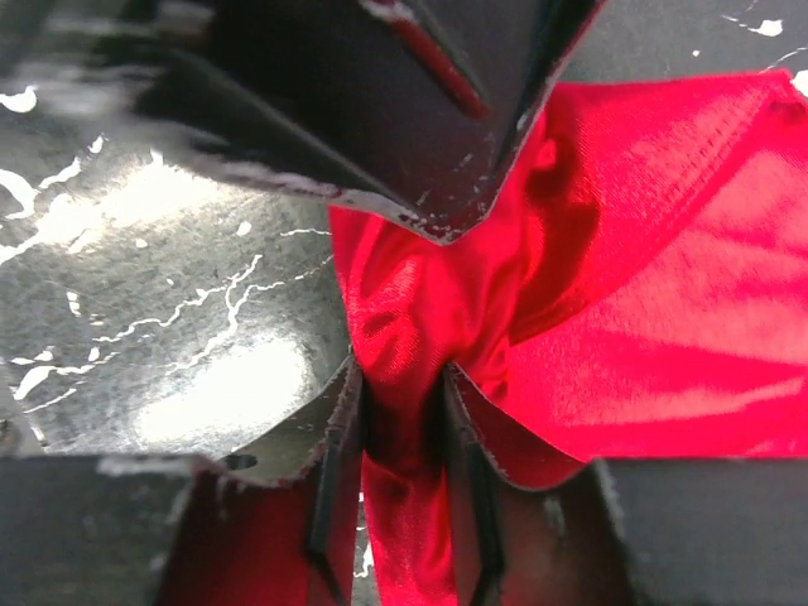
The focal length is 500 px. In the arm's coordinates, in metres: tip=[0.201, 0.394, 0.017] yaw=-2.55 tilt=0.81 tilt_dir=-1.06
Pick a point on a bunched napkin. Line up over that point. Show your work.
Bunched napkin: pixel (682, 316)
Going straight down, the gripper lands at: (403, 372)
Offset right in the image: about 0.092 m
Offset up in the image: about 0.015 m
Image right, in the arm's axes = (cos(yaw), sin(yaw)) = (cos(-2.55), sin(-2.55)) = (-0.830, -0.558)
Image up, in the arm's axes = (-sin(yaw), cos(yaw)) = (0.558, -0.830)
Move = offset right * image right + offset up * image up = 0.092 * (-0.830, -0.558) + 0.015 * (0.558, -0.830) = (-0.068, -0.064) m
Target = tip + move = (0.201, 0.394) + (-0.068, -0.064) = (0.133, 0.330) m
Distance to move = sqrt((-0.068)^2 + (-0.064)^2) = 0.093 m
Lined up before moving (within 0.02 m)? 0.093 >= 0.02, so no
